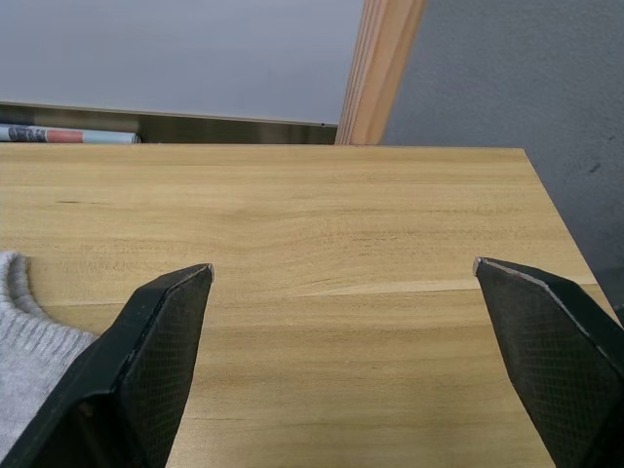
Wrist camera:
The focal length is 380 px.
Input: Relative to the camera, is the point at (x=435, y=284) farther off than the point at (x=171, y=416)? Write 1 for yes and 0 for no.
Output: 1
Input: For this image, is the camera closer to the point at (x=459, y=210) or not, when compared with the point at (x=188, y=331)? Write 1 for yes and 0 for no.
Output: 0
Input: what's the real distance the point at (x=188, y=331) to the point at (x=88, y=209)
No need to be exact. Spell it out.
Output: Six inches
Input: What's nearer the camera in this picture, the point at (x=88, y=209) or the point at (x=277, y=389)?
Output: The point at (x=277, y=389)
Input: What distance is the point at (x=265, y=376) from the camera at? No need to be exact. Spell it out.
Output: Six inches
